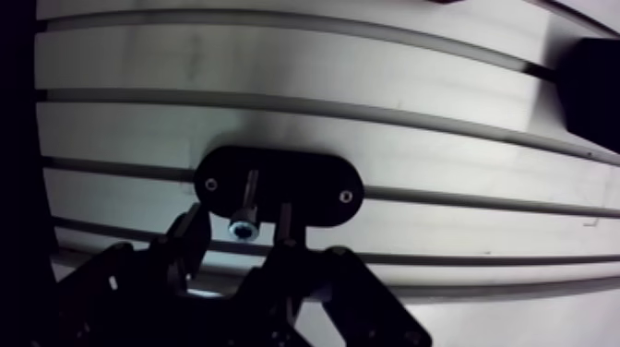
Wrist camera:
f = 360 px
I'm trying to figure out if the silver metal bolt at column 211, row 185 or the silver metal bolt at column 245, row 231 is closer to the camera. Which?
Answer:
The silver metal bolt at column 245, row 231
